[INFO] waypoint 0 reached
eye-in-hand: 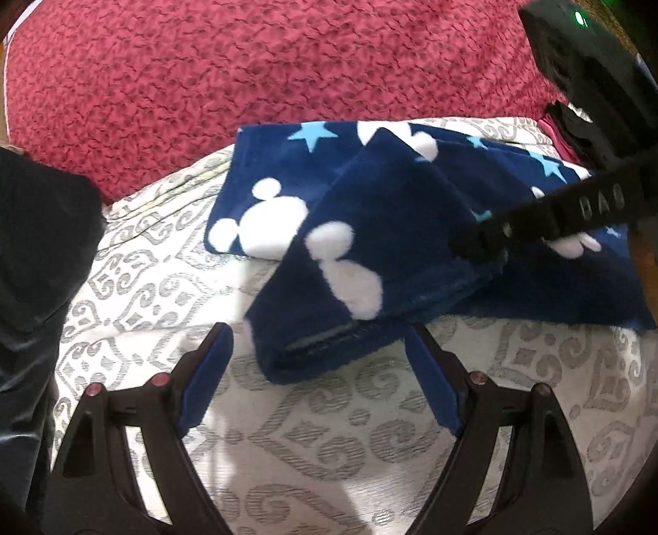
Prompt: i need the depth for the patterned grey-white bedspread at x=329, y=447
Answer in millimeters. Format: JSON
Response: {"value_mm": 114}

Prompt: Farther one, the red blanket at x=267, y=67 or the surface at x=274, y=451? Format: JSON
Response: {"value": "red blanket at x=267, y=67"}

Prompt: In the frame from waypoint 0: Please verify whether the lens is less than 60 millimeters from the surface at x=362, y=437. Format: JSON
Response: {"value": false}

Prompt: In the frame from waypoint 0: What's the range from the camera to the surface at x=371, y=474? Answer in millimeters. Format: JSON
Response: {"value_mm": 101}

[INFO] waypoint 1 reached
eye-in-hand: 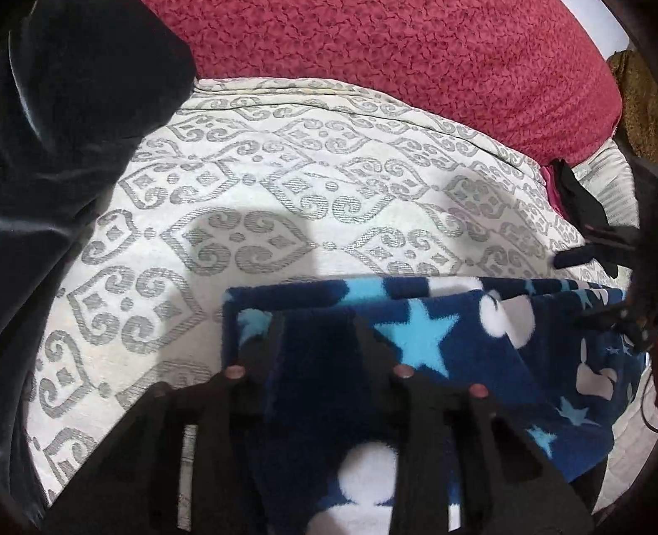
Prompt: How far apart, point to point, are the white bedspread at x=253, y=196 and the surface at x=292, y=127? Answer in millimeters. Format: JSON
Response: {"value_mm": 122}

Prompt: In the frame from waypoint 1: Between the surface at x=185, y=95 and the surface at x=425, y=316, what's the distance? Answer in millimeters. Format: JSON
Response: {"value_mm": 390}

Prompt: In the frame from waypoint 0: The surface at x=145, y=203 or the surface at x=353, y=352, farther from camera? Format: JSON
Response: {"value": "surface at x=145, y=203"}

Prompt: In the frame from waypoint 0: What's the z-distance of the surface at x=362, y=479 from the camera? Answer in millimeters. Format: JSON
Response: {"value_mm": 99}

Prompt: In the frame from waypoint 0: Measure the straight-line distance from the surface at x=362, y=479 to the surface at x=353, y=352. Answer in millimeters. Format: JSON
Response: {"value_mm": 73}

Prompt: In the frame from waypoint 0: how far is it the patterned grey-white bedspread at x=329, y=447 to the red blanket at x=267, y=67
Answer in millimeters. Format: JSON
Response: {"value_mm": 328}

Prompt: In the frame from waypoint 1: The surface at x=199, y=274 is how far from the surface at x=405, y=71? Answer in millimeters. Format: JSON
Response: {"value_mm": 397}

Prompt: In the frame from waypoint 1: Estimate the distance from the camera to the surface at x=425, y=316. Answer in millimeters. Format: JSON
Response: {"value_mm": 142}

